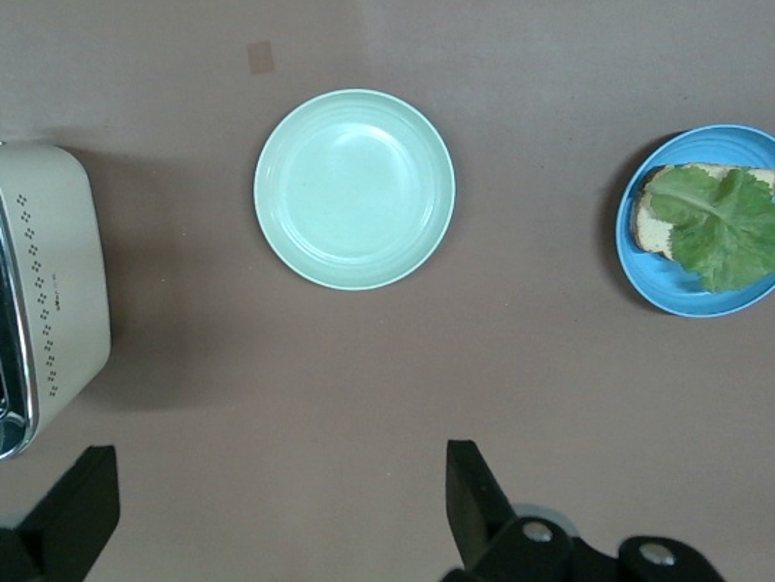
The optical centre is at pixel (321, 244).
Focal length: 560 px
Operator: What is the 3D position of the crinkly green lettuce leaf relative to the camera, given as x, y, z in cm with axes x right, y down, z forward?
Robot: (39.7, -1.9, 54.1)
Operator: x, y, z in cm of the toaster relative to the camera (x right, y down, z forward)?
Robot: (-22.3, 3.0, 44.6)
